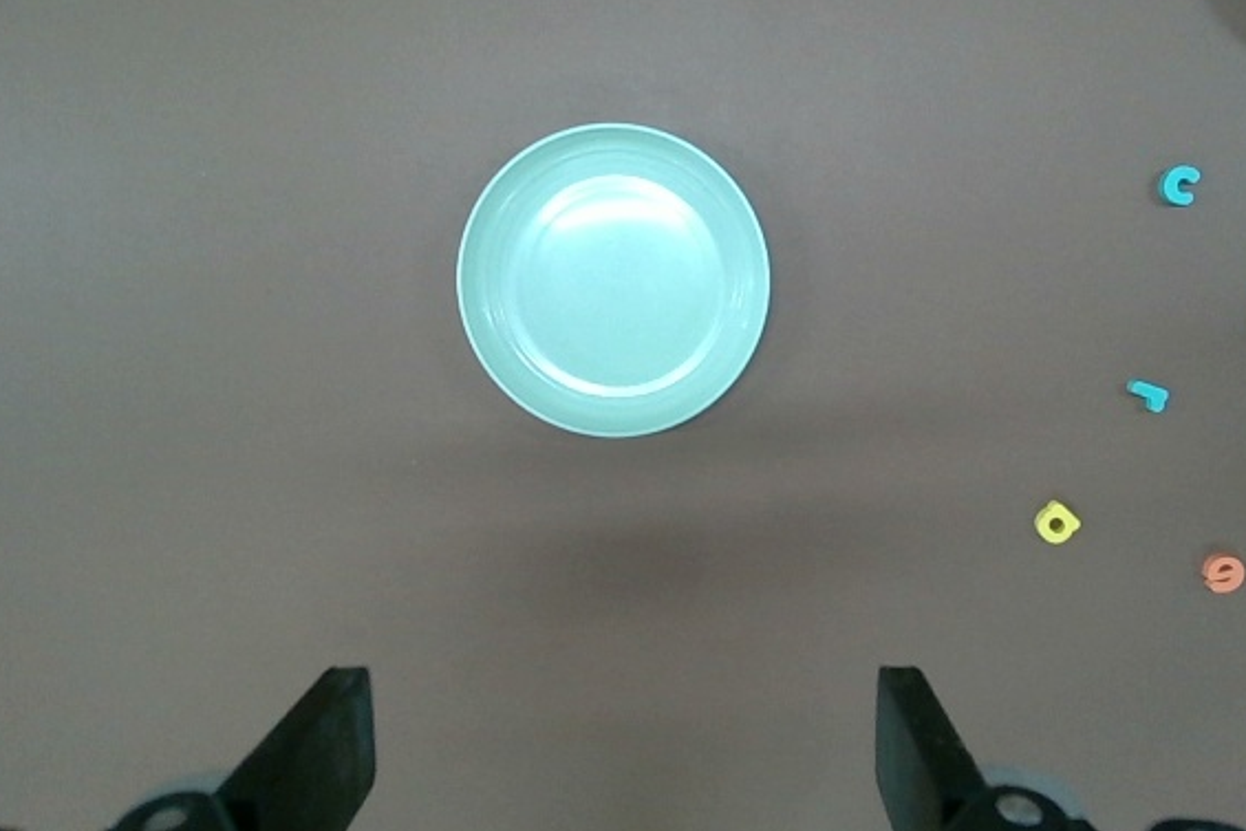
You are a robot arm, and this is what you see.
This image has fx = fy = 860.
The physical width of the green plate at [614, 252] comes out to 19.6 centimetres.
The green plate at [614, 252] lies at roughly 55.3 centimetres from the camera.
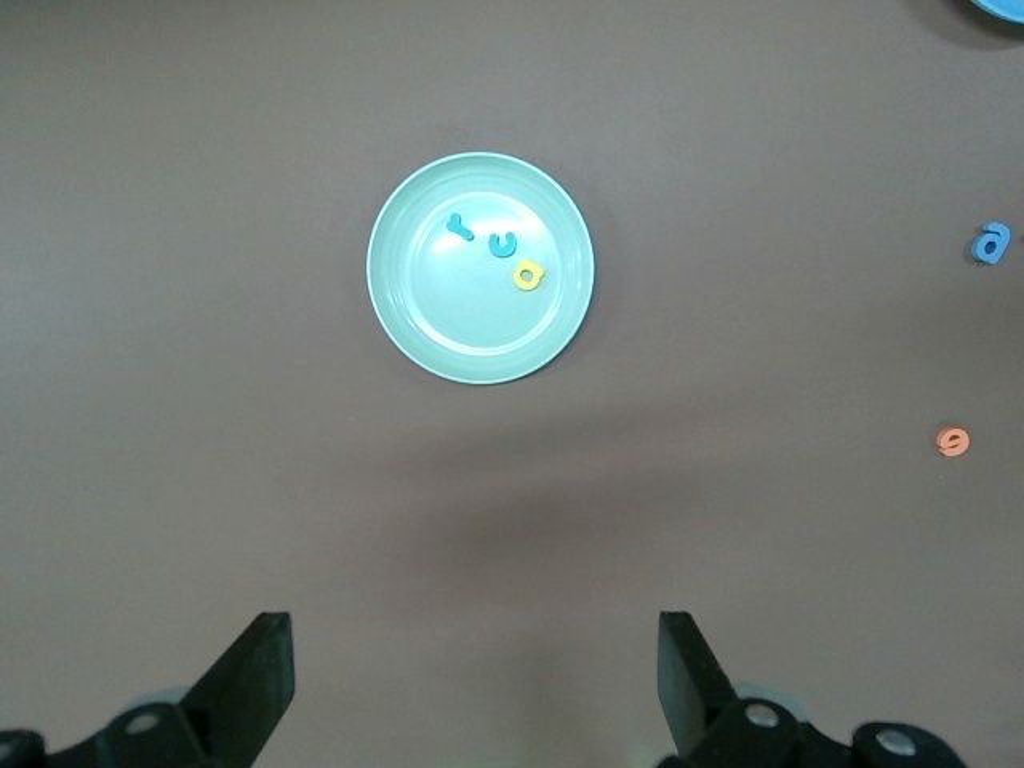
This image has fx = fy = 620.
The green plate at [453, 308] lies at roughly 55.9 centimetres from the camera.
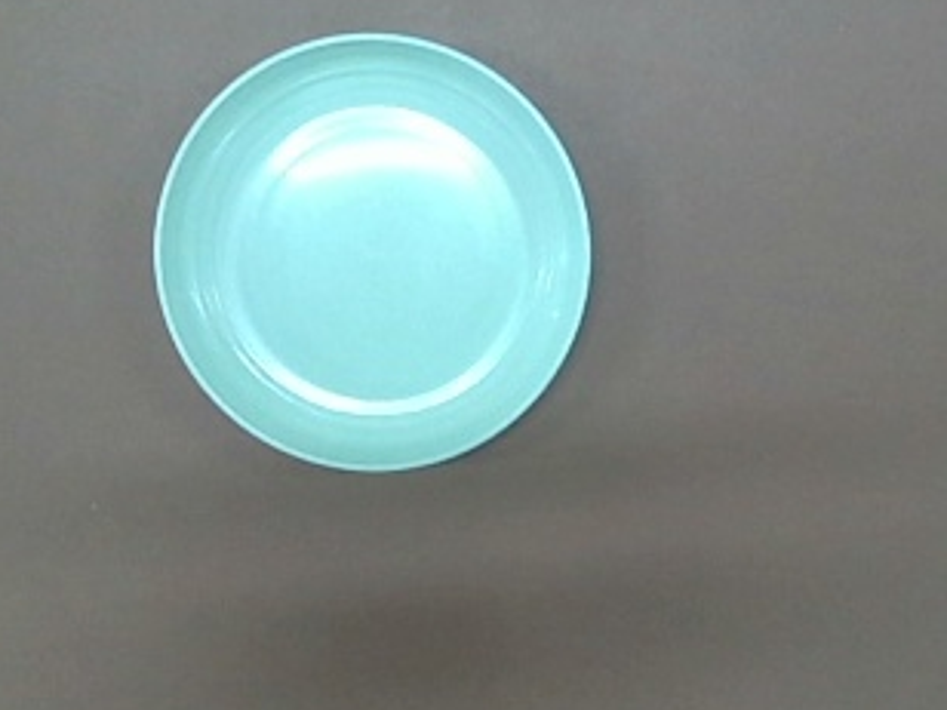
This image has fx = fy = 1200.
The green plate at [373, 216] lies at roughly 55.3 centimetres from the camera.
